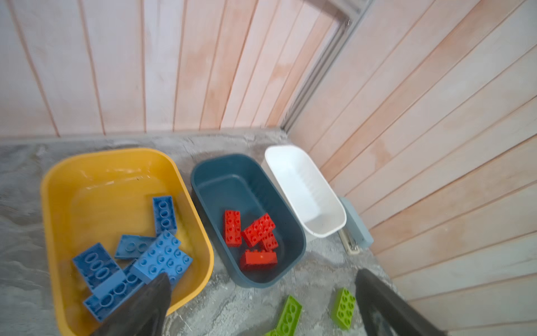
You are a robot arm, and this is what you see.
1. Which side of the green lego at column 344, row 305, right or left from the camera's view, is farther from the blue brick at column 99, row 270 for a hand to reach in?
right
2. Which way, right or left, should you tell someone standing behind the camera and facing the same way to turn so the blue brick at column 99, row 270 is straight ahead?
left
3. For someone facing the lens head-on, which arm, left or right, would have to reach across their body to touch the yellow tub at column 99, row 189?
left
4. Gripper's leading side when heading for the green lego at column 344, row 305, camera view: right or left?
right
